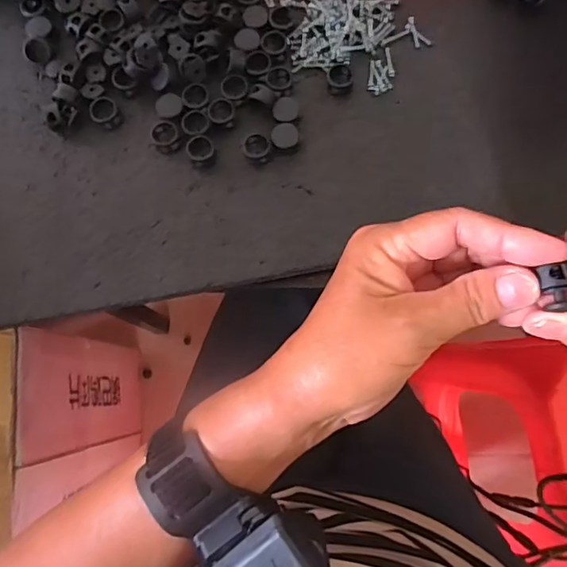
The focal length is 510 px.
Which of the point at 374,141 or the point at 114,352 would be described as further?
the point at 114,352

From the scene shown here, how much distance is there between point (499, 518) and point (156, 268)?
506mm

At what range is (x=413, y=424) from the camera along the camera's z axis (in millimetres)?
475

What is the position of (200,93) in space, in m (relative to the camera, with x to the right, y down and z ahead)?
(-0.052, -0.119, 0.318)

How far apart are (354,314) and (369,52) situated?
19.3cm

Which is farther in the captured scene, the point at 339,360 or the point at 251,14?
the point at 251,14

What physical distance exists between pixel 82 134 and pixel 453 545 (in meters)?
0.380

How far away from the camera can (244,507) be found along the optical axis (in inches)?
9.30

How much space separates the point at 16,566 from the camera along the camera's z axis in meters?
0.243

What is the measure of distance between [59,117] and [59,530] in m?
0.233

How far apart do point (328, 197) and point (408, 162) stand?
55 mm

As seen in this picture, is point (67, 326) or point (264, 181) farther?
point (67, 326)

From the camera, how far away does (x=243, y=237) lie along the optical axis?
301 millimetres

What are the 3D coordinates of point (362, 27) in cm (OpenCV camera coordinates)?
(5.0, -16.3, 32.3)

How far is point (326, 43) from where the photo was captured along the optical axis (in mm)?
325

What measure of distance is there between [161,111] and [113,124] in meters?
0.031

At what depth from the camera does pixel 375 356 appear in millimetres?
208

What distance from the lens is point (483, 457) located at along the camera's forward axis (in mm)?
1007

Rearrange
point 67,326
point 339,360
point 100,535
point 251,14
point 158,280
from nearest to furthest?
point 339,360 → point 100,535 → point 158,280 → point 251,14 → point 67,326

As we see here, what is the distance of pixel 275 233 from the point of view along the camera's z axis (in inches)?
11.81

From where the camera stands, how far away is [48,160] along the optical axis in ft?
1.046

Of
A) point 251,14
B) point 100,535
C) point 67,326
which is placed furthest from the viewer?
point 67,326

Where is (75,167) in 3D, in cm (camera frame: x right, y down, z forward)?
(-13.0, -7.3, 31.8)
